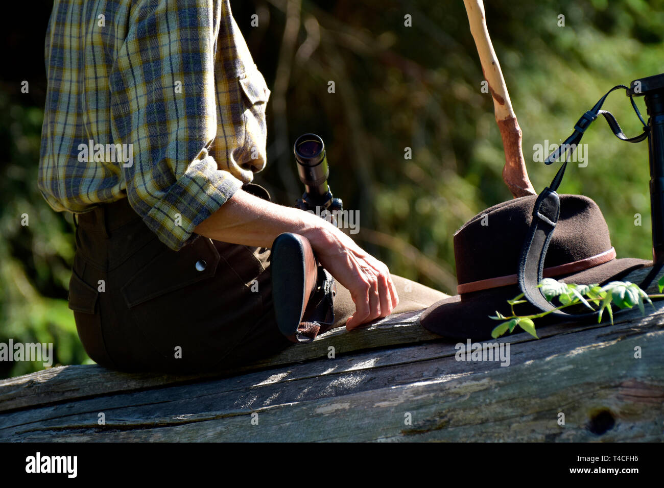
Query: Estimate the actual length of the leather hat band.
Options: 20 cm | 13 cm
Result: 20 cm
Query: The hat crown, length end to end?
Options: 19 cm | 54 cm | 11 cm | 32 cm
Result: 19 cm
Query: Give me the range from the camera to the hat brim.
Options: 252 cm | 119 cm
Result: 119 cm
